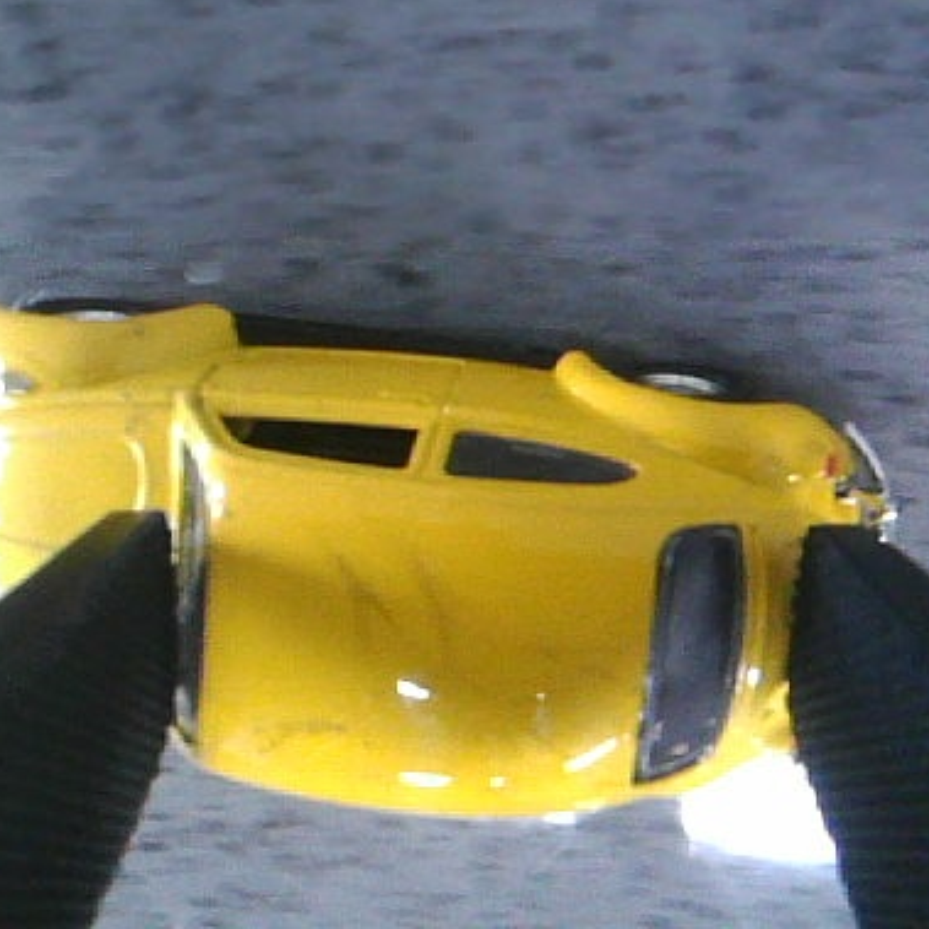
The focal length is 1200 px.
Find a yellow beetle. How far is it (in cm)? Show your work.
Pixel: (489, 587)
Edges: (363, 802), (420, 352)
Span in the image = √((420 − 363)² + (802 − 352)²) = 454 px
Actual span ≈ 4.4 cm
Depth = focal length × actual span / span in the image = 1200 × 4.4 / 454 = 11.6 cm
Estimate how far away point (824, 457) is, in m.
0.12
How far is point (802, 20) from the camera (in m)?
0.14
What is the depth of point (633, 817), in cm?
16.2
